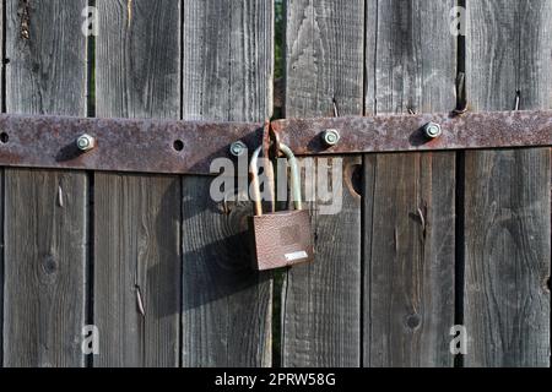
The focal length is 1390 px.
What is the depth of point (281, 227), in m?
1.42
